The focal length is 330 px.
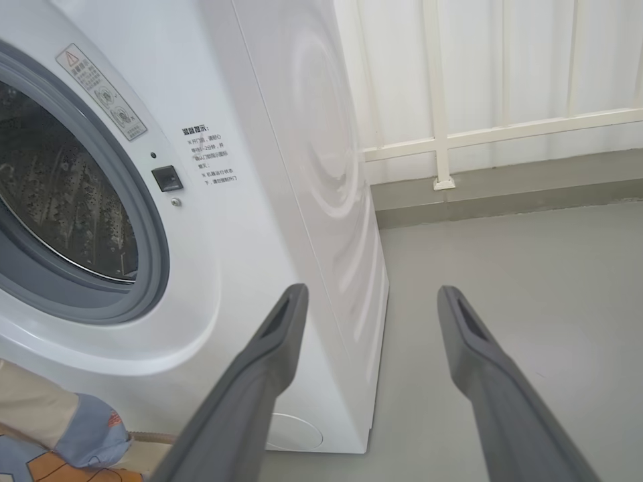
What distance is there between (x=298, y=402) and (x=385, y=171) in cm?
81.8

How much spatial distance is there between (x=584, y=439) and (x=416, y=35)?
0.910 metres

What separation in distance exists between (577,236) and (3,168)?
3.498ft

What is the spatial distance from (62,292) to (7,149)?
208 mm

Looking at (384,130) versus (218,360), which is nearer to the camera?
(218,360)

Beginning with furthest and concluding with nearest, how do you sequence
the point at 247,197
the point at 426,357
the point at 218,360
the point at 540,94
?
the point at 540,94 > the point at 426,357 > the point at 218,360 > the point at 247,197

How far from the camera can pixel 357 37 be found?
2.812ft

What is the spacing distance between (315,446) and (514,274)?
534 mm

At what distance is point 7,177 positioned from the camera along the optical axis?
18.67 inches

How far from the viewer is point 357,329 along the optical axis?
0.471 m

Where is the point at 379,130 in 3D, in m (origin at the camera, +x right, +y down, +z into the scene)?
(0.170, -0.327, 0.965)

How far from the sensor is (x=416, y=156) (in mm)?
1011

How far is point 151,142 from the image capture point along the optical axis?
11.14 inches

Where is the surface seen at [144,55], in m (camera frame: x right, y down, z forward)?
(-0.117, -0.123, 0.230)

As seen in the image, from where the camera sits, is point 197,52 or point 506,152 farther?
point 506,152

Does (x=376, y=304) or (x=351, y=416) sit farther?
(x=376, y=304)

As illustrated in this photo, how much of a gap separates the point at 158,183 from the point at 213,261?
0.081 metres

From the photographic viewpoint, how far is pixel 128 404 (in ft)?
1.651

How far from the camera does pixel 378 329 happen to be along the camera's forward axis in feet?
1.998

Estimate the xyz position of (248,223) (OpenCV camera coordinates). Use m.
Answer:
(-0.059, -0.015, 0.281)

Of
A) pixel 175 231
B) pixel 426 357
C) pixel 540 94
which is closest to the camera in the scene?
pixel 175 231

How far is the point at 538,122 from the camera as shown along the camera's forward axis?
2.741 ft

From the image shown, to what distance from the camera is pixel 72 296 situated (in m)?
0.454
